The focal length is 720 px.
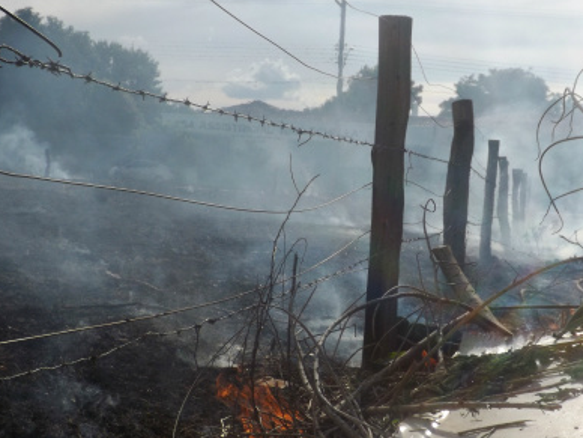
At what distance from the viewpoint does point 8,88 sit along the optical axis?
38.0m

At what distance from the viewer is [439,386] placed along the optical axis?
3.60m

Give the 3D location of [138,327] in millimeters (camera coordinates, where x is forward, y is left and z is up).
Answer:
(7947, 1700, -1207)

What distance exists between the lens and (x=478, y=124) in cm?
5036

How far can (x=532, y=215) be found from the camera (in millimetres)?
35144

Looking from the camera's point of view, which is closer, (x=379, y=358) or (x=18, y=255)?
(x=379, y=358)

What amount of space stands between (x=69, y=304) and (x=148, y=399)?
2.54 meters

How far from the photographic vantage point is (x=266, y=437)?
333 cm

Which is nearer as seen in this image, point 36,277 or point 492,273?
point 36,277

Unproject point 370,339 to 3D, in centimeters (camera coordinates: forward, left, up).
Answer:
(464, -51, -78)

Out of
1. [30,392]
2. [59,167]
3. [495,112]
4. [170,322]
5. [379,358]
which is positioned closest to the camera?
[379,358]

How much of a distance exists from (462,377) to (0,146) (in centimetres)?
3801

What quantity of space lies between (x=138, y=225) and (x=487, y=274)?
6.67m

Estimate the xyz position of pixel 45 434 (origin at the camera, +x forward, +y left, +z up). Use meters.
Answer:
(5.28, 1.84, -1.61)

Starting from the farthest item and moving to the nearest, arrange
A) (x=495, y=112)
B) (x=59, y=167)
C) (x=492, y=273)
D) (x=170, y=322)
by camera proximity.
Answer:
(x=495, y=112) > (x=59, y=167) > (x=492, y=273) > (x=170, y=322)

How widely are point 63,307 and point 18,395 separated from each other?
2590mm

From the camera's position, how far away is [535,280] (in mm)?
13692

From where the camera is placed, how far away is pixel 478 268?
13.1 m

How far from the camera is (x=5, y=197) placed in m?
14.6

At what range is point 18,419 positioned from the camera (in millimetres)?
5353

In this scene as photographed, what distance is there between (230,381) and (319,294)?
5.26 m

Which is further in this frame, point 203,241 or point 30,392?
point 203,241

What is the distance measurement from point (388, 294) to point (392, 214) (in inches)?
21.7
